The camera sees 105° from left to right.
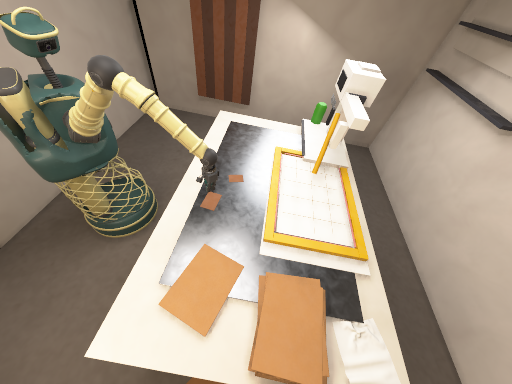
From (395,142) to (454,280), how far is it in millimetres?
1749

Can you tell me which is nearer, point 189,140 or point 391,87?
point 189,140

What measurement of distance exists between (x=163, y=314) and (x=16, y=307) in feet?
4.594

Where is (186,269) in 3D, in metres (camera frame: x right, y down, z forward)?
(-0.330, 0.368, 0.928)

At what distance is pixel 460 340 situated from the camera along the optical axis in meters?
1.464

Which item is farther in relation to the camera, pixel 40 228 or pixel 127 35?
pixel 127 35

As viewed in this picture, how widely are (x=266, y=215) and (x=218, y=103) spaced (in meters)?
2.511

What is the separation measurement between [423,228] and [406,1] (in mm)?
2304

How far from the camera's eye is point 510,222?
4.313 ft

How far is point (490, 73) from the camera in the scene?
162.0 cm

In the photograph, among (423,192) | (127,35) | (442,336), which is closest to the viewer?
(442,336)

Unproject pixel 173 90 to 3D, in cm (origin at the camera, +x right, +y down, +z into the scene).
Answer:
(-127.1, -156.3, 301.1)

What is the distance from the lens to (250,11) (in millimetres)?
2142

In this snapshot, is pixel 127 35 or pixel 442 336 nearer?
pixel 442 336

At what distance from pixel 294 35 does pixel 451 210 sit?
8.035 feet

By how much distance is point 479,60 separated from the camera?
1.698m

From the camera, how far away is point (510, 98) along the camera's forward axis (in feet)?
4.757

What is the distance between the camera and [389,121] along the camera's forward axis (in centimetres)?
284.3

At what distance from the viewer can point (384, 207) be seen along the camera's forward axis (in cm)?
243.0

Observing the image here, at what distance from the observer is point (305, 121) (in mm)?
1906

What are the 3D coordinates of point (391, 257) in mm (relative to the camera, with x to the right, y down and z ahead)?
(1380, 667, 1990)

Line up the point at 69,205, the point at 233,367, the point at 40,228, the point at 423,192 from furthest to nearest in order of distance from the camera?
1. the point at 423,192
2. the point at 69,205
3. the point at 40,228
4. the point at 233,367

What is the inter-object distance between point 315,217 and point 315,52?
225.0 cm
